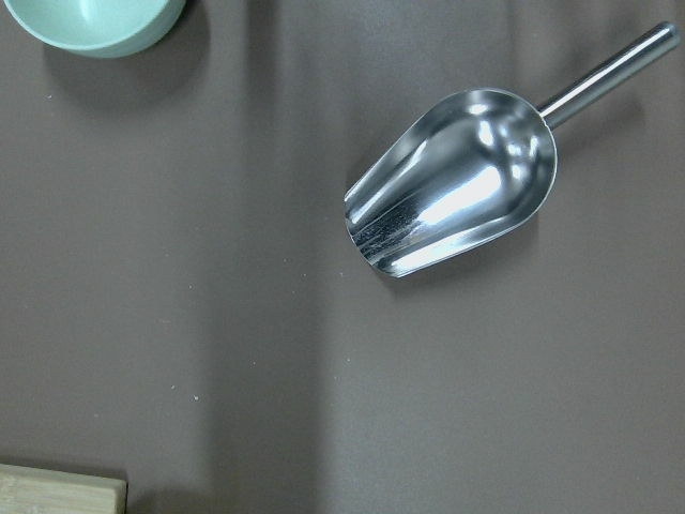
Find the distance between the spot at pixel [42, 25] and the steel scoop at [455, 182].
1) 22.8 in
2) 78.6 in
3) 42.3 in
4) 12.3 in
-> 4
please estimate depth for the steel scoop at [455, 182]
1) 7.3 in
2) 13.1 in
3) 4.1 in
-> 2
how far away is the spot at pixel [652, 444] from the camera in this shot
1) 21.9 in
2) 8.3 in
3) 13.5 in
4) 35.6 in
-> 3
